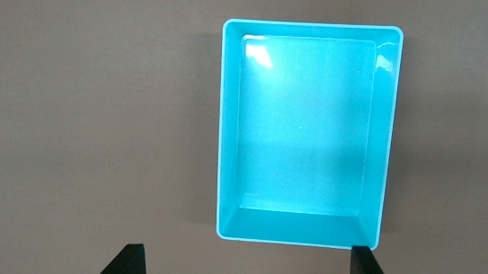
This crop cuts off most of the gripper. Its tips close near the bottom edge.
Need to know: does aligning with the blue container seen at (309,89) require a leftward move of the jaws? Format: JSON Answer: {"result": false}
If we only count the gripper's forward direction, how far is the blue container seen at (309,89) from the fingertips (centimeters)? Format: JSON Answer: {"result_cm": 42.3}
